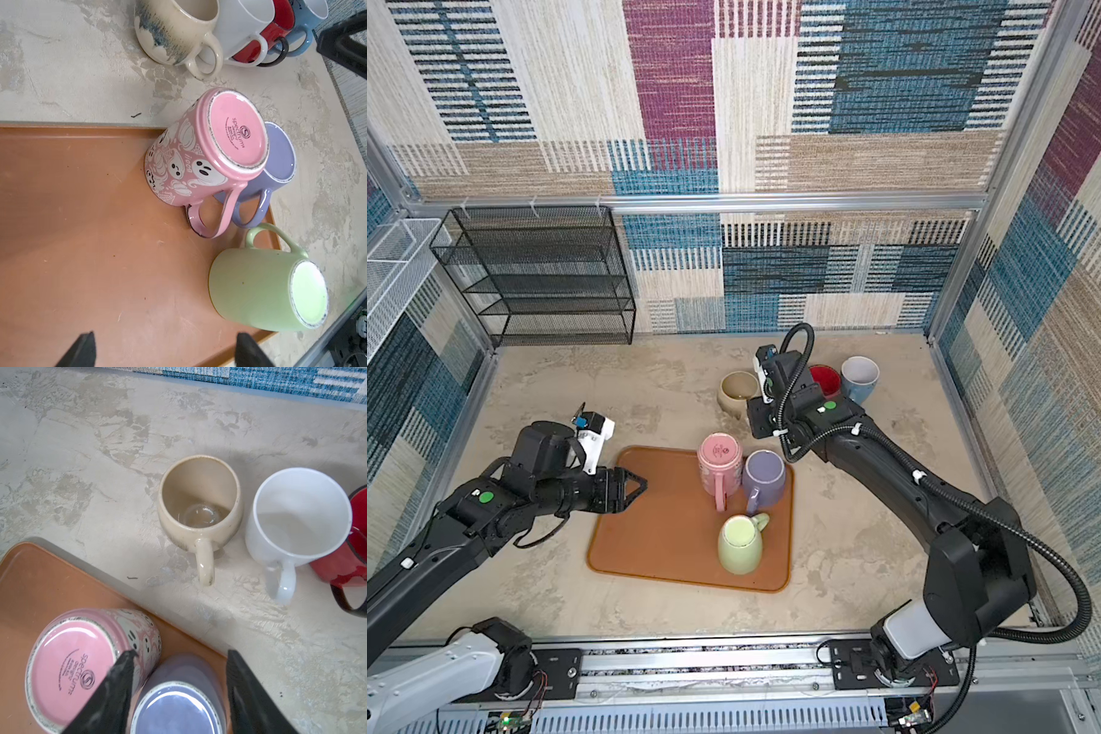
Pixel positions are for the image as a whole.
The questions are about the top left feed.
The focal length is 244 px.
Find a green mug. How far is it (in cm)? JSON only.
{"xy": [256, 290], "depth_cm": 24.4}
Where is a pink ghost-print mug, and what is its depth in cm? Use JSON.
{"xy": [200, 150], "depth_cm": 20.6}
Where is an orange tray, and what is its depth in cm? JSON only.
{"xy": [42, 237], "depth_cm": 23.1}
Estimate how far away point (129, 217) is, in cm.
27.5
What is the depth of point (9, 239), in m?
0.219
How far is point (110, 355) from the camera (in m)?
0.234
